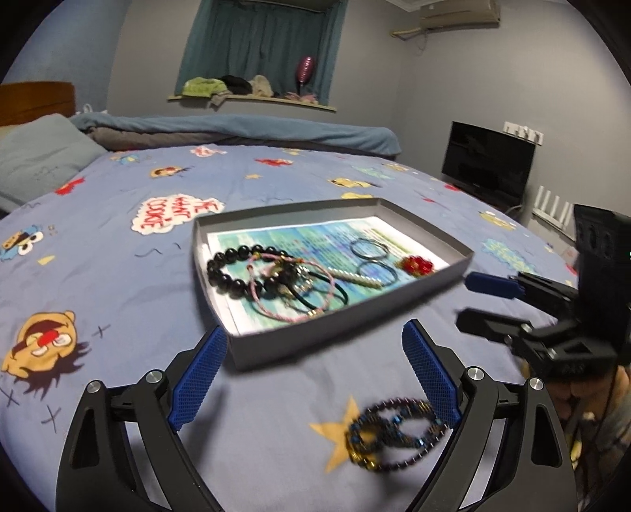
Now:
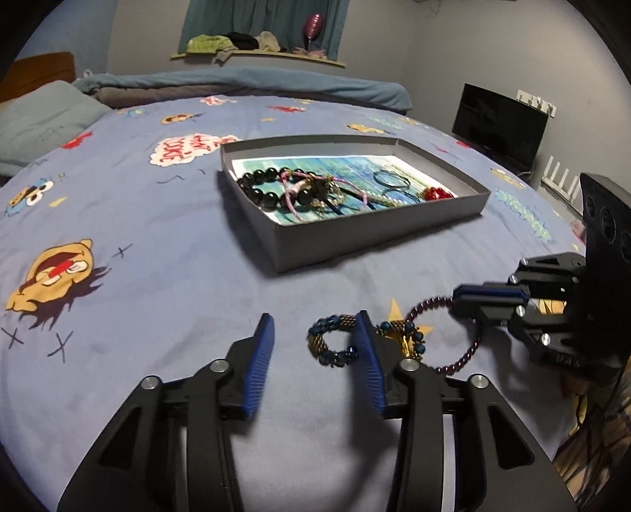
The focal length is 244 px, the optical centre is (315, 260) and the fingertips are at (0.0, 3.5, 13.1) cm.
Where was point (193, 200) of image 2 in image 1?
[166, 281]
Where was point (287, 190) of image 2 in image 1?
[253, 278]
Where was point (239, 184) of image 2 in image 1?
[209, 268]
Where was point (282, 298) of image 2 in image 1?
[242, 397]
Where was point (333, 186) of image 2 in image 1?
[301, 270]
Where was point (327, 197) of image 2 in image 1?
[293, 285]
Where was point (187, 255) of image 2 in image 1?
[157, 347]
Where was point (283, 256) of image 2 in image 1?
[242, 358]
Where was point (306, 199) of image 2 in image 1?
[273, 286]
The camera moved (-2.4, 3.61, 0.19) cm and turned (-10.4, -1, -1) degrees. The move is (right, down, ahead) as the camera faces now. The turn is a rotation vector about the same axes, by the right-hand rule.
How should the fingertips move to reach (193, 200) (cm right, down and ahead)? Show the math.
Same point in image 1: (166, 281)
Lens distortion: too large to triangulate
Depth ≈ 19.8 cm
Right of the camera ≈ -11.2 cm
Down from the camera ≈ -5.5 cm
From the fingertips = (right, down, depth) - fingertips = (-11.2, -5.5, 19.8) - (0.0, 3.5, 13.1) = (-11.2, -9.0, 6.7) cm
Would closing now pinch that exact spot? no
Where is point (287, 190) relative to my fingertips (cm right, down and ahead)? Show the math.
Same point in image 1: (253, 278)
Lens distortion: small
With the camera's turn undone = (253, 278) rotated by (10.4, 1, 1) degrees = (257, 233)
Disparity in y = 233 - 190 = 43 px
Pixels from centre = 233 - 260 = -27 px
Depth = (focal length * move down - pixels from centre * move ahead) / disparity = (244 * 3.61 - (-27) * 0.19) / 43 = (880.84 - (-5.13)) / 43 = 885.97 / 43 = 20.6 cm
Right of the camera ≈ -2.5 cm
Down from the camera ≈ -6.1 cm
From the fingertips = (right, down, depth) - fingertips = (-2.5, -6.1, 20.6) - (0.0, 3.5, 13.1) = (-2.5, -9.6, 7.5) cm
Would closing now pinch that exact spot? no
